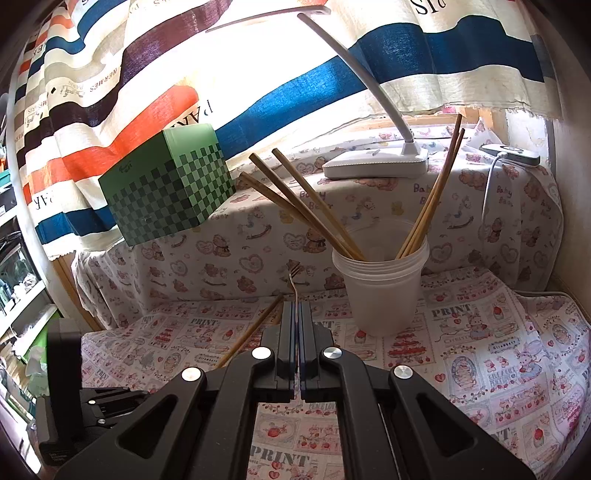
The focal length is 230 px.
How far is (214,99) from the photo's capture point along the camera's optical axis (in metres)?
0.319

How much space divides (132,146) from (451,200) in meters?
0.501

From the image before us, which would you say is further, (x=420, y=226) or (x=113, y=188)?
(x=113, y=188)

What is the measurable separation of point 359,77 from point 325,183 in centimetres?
13.9

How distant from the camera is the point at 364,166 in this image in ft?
0.764

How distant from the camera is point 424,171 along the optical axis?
0.206 m

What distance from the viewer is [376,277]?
17.8 centimetres

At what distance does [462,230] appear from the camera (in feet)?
0.766

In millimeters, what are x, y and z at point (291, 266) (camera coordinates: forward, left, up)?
(306, 6, -24)

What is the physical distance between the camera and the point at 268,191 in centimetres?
19.5

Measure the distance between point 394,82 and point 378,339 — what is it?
28.4 centimetres

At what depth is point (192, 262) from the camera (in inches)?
12.89

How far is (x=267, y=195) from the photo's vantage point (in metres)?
0.196

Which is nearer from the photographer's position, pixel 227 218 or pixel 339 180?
pixel 339 180

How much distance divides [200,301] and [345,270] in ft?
0.918

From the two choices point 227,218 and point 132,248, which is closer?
point 227,218

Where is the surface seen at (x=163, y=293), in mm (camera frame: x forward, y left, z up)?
(384, 259, -87)
